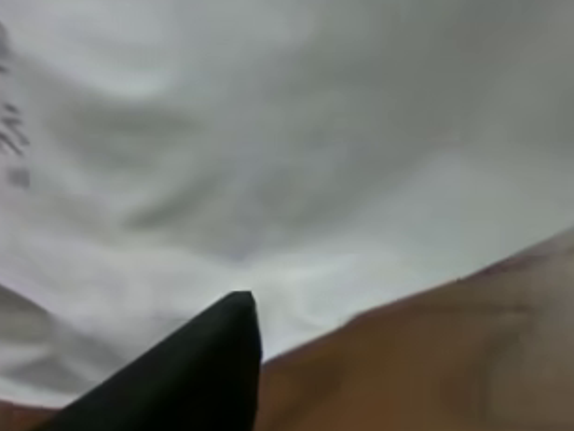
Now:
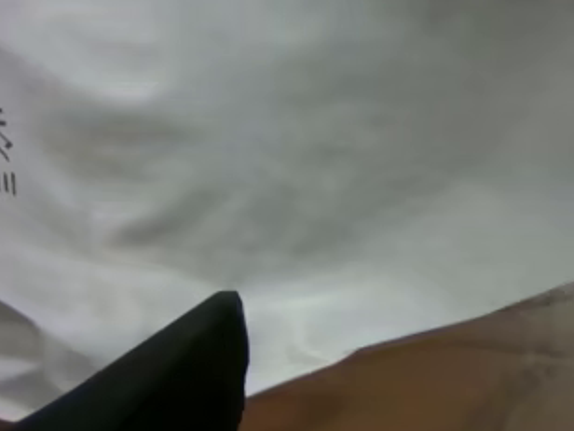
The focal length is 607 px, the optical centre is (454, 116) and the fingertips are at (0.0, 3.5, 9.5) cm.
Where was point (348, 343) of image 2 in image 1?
[344, 310]
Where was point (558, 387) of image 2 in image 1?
[537, 342]
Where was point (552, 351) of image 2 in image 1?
[529, 307]
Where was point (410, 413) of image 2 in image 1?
[405, 371]
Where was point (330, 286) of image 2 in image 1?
[326, 256]
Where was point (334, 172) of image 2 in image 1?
[325, 153]
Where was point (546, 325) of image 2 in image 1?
[523, 281]
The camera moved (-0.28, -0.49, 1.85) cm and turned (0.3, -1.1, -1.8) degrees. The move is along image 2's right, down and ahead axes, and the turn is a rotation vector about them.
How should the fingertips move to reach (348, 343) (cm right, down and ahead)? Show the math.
Same point in image 1: (344, 310)
Lens distortion: small
Corrected for the turn = (344, 310) rotated by (-0.3, 1.1, 1.8) degrees = (350, 309)
Disparity in y = 309 − 343 = -34 px
Pixels from centre = 309 − 116 = 193 px
Depth = (focal length × move down − pixels from centre × move ahead) / disparity = (607 × (-0.49) − 193 × 1.85) / (-34) = (-297.43 − 357.05) / (-34) = -654.48 / (-34) = 19.2 cm
Right of the camera = (x − centre x) × depth / focal length = (348 − 454) × 19.2 / 607 = -3.4 cm
Down from the camera = (y − centre y) × depth / focal length = (343 − 116) × 19.2 / 607 = 7.2 cm
From the fingertips = (right, down, depth) − fingertips = (-3.4, 7.2, 19.2) − (0.0, 3.5, 9.5) = (-3.4, 3.7, 9.7) cm
Between the fingers? no
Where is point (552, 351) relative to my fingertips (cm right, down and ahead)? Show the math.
Same point in image 1: (529, 307)
Lens distortion: small
Corrected for the turn = (529, 307) rotated by (-0.3, 1.1, 1.8) degrees = (535, 313)
Disparity in y = 313 − 351 = -38 px
Pixels from centre = 313 − 116 = 197 px
Depth = (focal length × move down − pixels from centre × move ahead) / disparity = (607 × (-0.49) − 197 × 1.85) / (-38) = (-297.43 − 364.45) / (-38) = -661.88 / (-38) = 17.4 cm
Right of the camera = (x − centre x) × depth / focal length = (552 − 454) × 17.4 / 607 = 2.8 cm
Down from the camera = (y − centre y) × depth / focal length = (351 − 116) × 17.4 / 607 = 6.7 cm
From the fingertips = (right, down, depth) − fingertips = (2.8, 6.7, 17.4) − (0.0, 3.5, 9.5) = (2.8, 3.2, 7.9) cm
Between the fingers? no
